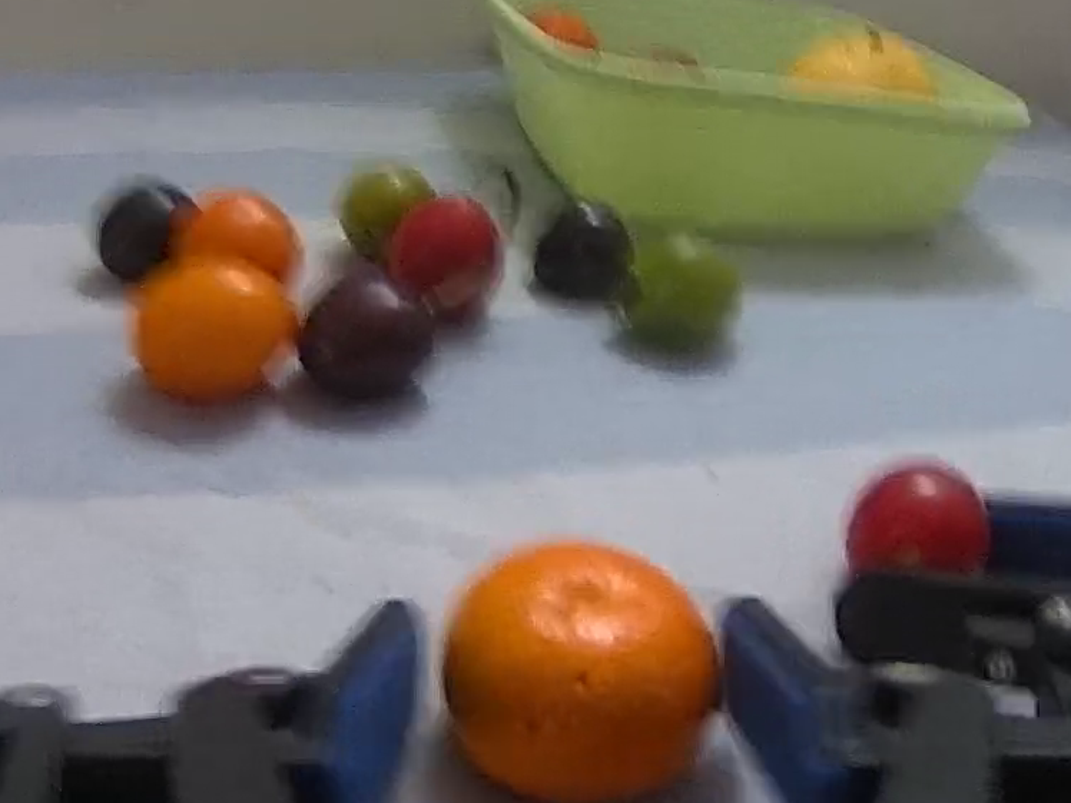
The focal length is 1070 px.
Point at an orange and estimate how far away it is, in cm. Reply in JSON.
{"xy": [577, 677], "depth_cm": 13.0}
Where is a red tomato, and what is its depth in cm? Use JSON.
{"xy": [919, 516], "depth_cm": 18.1}
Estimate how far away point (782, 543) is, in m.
0.21
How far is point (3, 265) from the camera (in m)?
0.25
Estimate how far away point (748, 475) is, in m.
0.22
